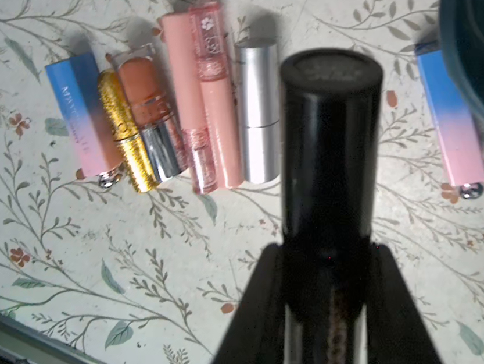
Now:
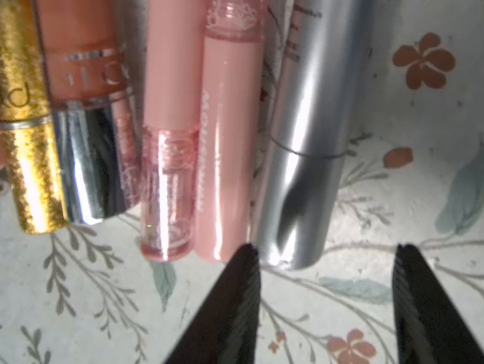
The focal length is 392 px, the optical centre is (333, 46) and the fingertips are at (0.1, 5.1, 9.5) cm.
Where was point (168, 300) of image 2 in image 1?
[215, 219]
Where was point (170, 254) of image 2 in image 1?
[205, 190]
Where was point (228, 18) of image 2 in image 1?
[208, 71]
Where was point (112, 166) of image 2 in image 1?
[171, 152]
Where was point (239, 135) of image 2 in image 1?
[226, 123]
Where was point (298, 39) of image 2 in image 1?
[240, 75]
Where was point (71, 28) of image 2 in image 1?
[139, 90]
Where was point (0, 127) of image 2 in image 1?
[116, 143]
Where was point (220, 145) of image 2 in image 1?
[218, 131]
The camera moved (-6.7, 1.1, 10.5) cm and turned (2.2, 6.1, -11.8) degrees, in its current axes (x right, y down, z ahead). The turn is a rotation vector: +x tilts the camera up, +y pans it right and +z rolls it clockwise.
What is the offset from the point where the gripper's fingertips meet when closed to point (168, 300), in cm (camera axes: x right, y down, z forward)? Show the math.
Same point in image 1: (215, 219)
Lens distortion: small
Without the rotation = (215, 219) rotated by (-2.2, -6.1, 11.8) degrees = (128, 211)
Parallax in y = 211 − 300 = -89 px
Pixels from centre = 211 − 46 = 165 px
Depth = (focal length × move down − pixels from centre × move ahead) / parallax = (392 × 1.1 − 165 × 10.5) / (-89) = (431.2 − 1732.5) / (-89) = -1301.3 / (-89) = 14.6 cm
Right of the camera ≈ -6.2 cm
Down from the camera ≈ 8.8 cm
Offset = (right, down, depth) − fingertips = (-6.2, 8.8, 14.6) − (0.1, 5.1, 9.5) = (-6.3, 3.7, 5.1) cm
Is that point where the fingertips would close? no
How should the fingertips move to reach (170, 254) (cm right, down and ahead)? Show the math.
Same point in image 1: (205, 190)
Lens distortion: small
Without the rotation = (205, 190) rotated by (-2.2, -6.1, 11.8) degrees = (124, 179)
Parallax in y = 179 − 254 = -75 px
Pixels from centre = 179 − 46 = 133 px
Depth = (focal length × move down − pixels from centre × move ahead) / parallax = (392 × 1.1 − 133 × 10.5) / (-75) = (431.2 − 1396.5) / (-75) = -965.3 / (-75) = 12.9 cm
Right of the camera ≈ -5.4 cm
Down from the camera ≈ 6.4 cm
Offset = (right, down, depth) − fingertips = (-5.4, 6.4, 12.9) − (0.1, 5.1, 9.5) = (-5.5, 1.3, 3.4) cm
Is that point where the fingertips would close? no
